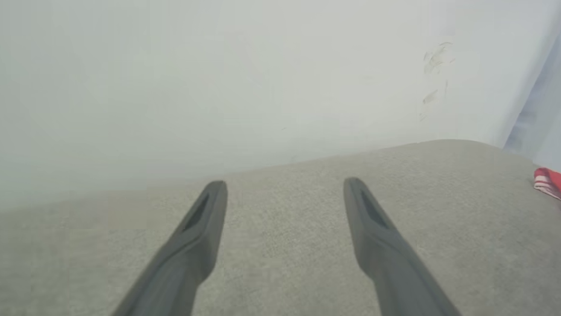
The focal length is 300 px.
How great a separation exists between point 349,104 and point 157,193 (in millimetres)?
409

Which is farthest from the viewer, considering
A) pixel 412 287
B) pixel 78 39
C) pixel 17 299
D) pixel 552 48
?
pixel 552 48

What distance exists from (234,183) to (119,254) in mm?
127

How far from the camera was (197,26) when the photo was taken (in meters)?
0.407

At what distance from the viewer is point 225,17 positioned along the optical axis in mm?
417

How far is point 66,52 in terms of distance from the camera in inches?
14.08

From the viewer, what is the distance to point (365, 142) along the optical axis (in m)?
0.646

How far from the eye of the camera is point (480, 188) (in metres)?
0.332

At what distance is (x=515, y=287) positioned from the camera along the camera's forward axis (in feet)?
0.664

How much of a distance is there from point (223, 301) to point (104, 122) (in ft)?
1.076

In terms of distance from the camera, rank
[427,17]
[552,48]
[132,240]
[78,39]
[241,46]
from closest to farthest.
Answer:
1. [132,240]
2. [78,39]
3. [241,46]
4. [427,17]
5. [552,48]

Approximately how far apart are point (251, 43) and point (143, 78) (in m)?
0.159

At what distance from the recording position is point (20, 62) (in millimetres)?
342

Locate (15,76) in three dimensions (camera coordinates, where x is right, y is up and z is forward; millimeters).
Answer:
(-301, 93, 346)

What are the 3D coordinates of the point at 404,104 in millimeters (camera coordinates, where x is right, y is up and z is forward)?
(277, 120, 650)

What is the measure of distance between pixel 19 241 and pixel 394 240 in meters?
0.275

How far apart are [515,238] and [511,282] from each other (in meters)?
0.065

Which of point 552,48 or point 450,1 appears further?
point 552,48

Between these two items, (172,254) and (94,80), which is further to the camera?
(94,80)

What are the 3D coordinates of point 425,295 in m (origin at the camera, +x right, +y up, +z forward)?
(0.030, -0.029, 0.059)

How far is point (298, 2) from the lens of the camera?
17.83 inches

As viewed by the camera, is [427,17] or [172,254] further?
[427,17]

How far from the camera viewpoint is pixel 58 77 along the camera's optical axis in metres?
0.364
